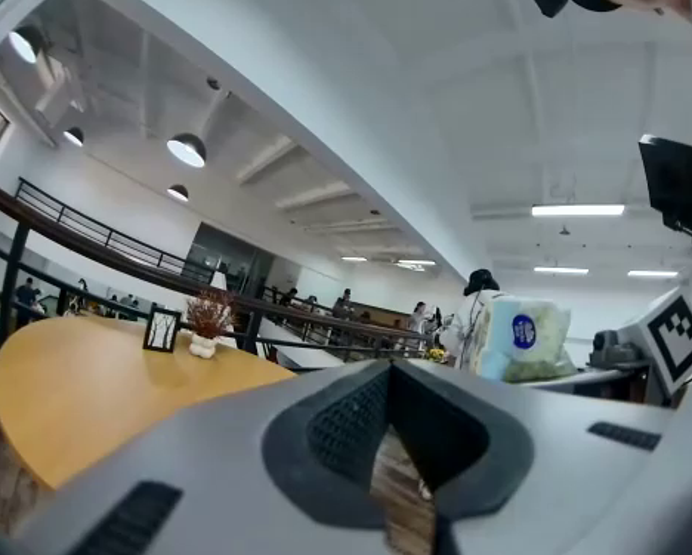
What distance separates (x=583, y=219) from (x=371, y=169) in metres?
3.896

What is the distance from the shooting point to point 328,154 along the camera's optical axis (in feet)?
4.776

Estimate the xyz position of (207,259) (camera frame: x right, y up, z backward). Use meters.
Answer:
(-3.424, 0.372, -5.237)

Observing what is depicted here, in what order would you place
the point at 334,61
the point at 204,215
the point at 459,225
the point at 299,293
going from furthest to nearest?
1. the point at 299,293
2. the point at 204,215
3. the point at 459,225
4. the point at 334,61

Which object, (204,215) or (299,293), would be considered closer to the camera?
(204,215)

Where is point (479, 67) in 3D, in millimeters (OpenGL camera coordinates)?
(1278, 2134, -1412)

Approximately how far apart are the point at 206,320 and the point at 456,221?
3.321 m

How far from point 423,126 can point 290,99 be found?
1826mm

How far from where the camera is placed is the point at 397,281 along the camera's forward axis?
5973 millimetres

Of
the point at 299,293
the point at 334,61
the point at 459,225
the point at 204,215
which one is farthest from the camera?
the point at 299,293

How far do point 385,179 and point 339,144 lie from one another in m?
0.564

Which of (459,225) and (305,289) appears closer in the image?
(459,225)

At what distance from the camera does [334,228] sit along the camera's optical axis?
19.081 feet

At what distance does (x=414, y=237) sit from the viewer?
2.417 metres

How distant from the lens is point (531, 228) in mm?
3250

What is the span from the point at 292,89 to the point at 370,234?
4.675 metres

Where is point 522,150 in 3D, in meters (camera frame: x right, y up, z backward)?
(2.266, 1.646, -2.052)

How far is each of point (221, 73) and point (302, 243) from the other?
5.726 metres

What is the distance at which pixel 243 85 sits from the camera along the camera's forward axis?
98.8 centimetres

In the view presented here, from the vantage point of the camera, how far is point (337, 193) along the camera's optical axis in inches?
172.32

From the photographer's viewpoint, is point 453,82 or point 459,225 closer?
point 453,82

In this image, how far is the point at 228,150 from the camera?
4068mm

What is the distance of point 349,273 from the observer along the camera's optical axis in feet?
20.751
